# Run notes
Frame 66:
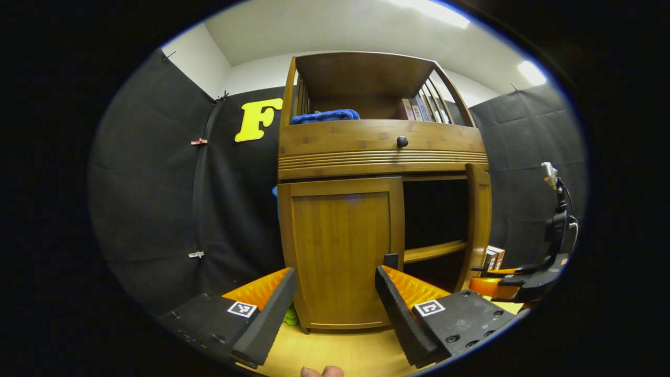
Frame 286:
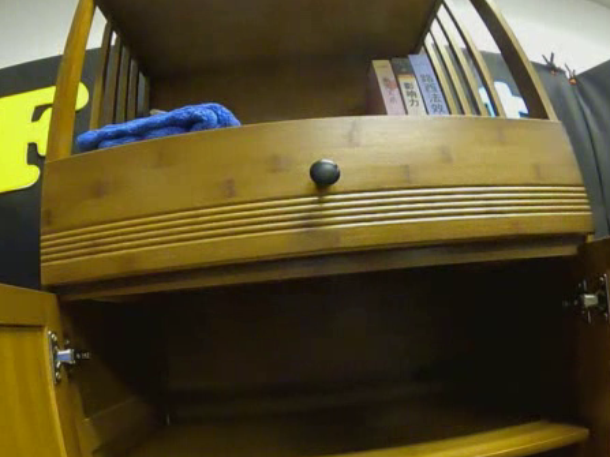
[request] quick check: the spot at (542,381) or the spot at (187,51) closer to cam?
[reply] the spot at (542,381)
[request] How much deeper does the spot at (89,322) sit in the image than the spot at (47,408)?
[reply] 0.136 metres
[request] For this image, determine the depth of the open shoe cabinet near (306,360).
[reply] 0.700 metres
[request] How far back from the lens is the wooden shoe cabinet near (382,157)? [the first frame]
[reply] 0.344 metres
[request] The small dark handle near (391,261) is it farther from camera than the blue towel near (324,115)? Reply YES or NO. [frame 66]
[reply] NO
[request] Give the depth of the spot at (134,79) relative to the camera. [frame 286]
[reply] 0.733 metres
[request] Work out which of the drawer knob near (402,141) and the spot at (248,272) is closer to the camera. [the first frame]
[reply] the drawer knob near (402,141)
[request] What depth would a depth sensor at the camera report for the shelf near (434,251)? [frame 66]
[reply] 0.358 metres
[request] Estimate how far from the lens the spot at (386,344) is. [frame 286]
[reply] 0.712 metres
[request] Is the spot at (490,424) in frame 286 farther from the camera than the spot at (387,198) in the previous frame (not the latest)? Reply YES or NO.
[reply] YES
